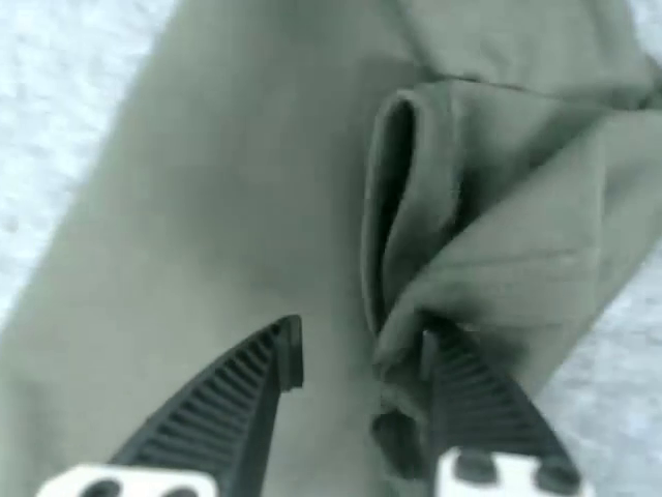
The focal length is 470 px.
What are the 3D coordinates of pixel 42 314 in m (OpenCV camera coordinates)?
(-0.103, 0.023, 0.169)

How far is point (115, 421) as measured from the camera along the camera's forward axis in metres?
0.168

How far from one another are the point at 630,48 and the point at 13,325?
8.39 inches

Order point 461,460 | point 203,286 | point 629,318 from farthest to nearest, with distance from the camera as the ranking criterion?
1. point 203,286
2. point 629,318
3. point 461,460

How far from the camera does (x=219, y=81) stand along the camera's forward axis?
14.9 cm

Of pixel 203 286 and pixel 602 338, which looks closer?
pixel 602 338

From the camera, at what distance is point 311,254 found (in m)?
0.150

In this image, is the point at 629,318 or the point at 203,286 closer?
the point at 629,318

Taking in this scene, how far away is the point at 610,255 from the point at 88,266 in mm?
161

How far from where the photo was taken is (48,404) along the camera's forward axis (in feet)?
0.566

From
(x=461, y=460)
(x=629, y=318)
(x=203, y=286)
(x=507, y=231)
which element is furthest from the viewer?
(x=203, y=286)

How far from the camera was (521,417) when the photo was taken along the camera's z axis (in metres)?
0.088

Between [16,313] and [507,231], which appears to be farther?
[16,313]

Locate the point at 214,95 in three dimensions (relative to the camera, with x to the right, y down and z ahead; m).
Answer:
(-0.037, -0.049, 0.150)

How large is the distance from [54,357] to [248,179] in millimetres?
98

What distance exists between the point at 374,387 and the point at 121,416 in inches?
3.62

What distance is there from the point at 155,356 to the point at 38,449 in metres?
0.062

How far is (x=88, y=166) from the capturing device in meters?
0.160

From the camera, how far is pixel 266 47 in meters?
0.146

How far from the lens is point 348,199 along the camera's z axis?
146 mm

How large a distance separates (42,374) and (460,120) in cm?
16.8

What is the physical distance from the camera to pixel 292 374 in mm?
122

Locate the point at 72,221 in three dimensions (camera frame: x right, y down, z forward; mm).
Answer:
(-89, -10, 163)
